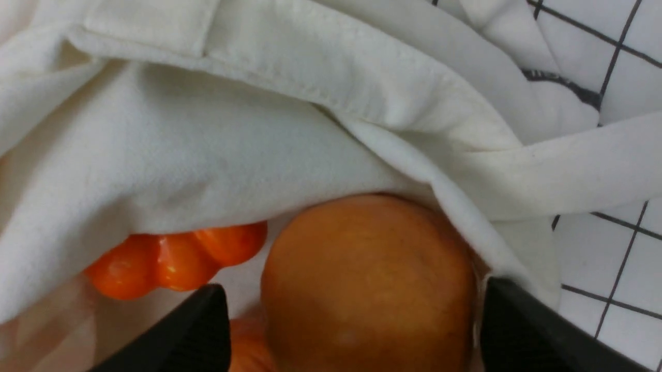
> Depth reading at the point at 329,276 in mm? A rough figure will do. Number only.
111
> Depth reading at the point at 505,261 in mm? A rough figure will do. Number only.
121
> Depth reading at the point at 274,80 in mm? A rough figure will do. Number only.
115
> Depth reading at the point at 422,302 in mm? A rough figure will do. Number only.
107
